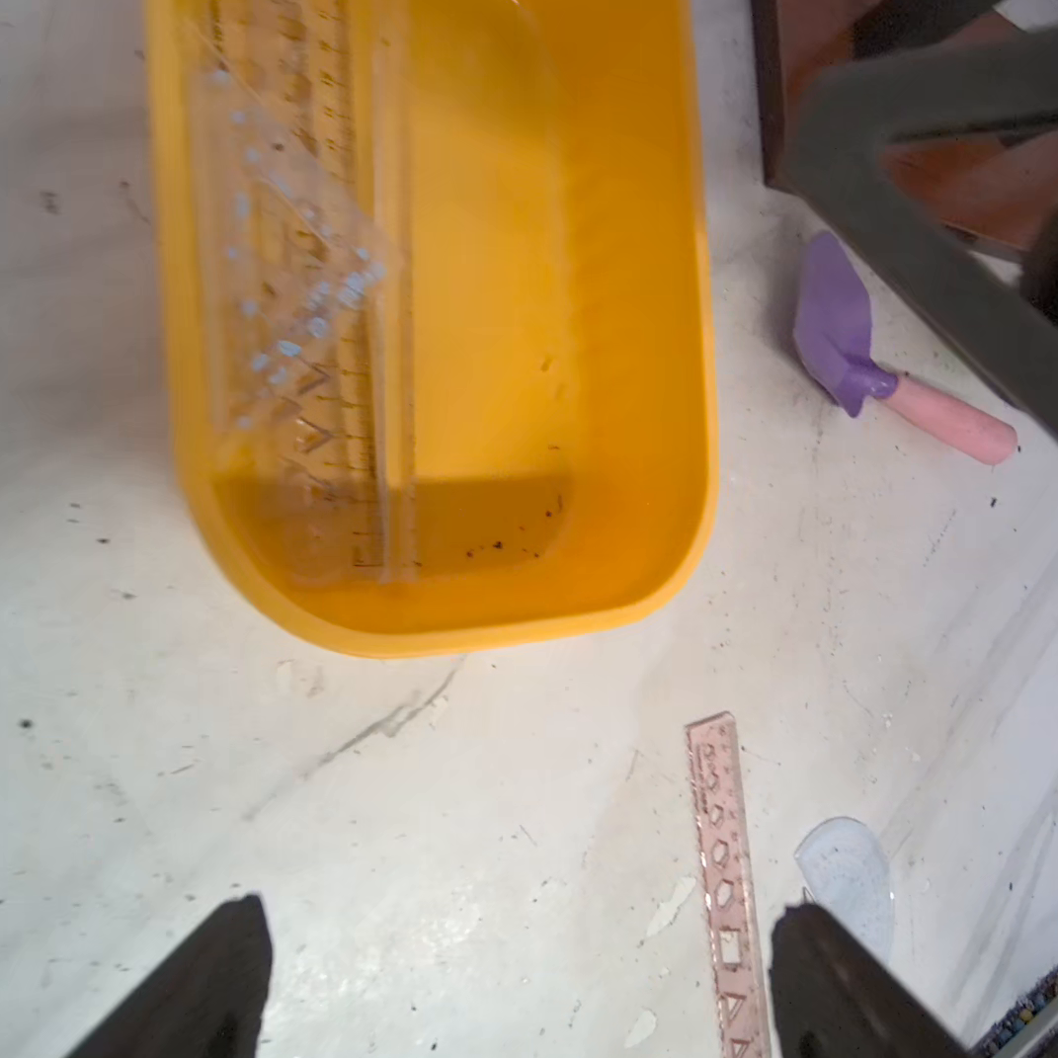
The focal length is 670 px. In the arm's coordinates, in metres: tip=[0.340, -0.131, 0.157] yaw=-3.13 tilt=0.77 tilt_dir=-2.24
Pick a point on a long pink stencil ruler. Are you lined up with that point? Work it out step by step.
Long pink stencil ruler: pixel (713, 734)
Where the gripper would land if lowered straight down: (303, 771)
Offset right in the picture ~ 0.186 m
Offset up in the picture ~ -0.003 m
Picture right, in the arm's axes = (cos(yaw), sin(yaw)) = (cos(-3.13), sin(-3.13)) = (-1.000, -0.012)
Picture up, in the arm's axes = (-sin(yaw), cos(yaw)) = (0.012, -1.000)
Move = offset right * picture right + offset up * picture up = 0.186 * (-1.000, -0.012) + (-0.003) * (0.012, -1.000) = (-0.186, 0.001) m
Target = tip + move = (0.340, -0.131) + (-0.186, 0.001) = (0.154, -0.130) m
Length of the move = sqrt((-0.186)**2 + 0.001**2) = 0.186 m
Lined up (within 0.02 m)? 0.186 >= 0.02, so no
